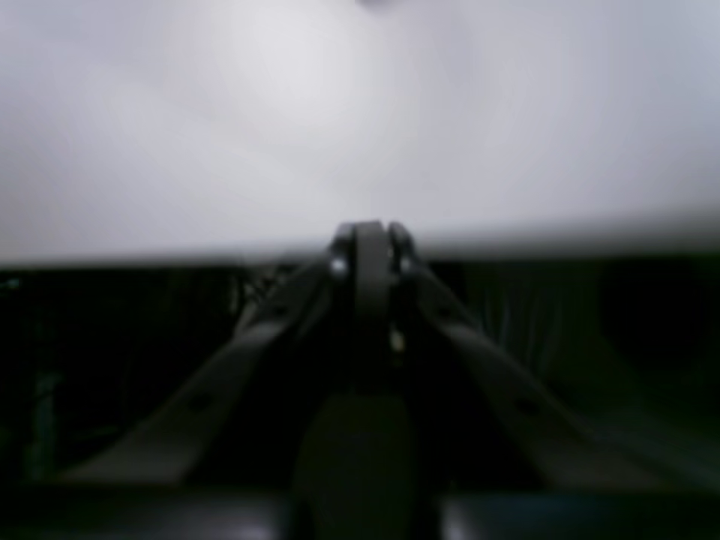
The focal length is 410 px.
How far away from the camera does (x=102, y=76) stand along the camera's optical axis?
0.587 ft

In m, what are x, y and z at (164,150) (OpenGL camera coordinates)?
(-0.083, 0.051, -0.173)

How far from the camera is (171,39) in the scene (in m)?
0.18

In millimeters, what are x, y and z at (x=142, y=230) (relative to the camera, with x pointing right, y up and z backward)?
(-91, 17, -172)

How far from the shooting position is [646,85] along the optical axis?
158 millimetres

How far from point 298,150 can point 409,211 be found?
2.04 inches

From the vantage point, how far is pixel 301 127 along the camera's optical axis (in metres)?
0.17

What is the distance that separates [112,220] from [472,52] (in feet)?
0.54

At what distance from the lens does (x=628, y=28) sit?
0.16 meters

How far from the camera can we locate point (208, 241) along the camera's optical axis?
0.555ft

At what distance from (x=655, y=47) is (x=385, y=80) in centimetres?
10.8

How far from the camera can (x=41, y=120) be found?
180 mm

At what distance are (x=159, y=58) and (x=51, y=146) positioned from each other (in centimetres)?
6.1

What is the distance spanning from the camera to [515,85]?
0.534ft

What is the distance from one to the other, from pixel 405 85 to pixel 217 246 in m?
0.10

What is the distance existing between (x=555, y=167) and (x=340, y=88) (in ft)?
0.30

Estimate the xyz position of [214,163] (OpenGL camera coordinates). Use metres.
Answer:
(-0.061, 0.045, -0.171)

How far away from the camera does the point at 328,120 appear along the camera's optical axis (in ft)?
0.55
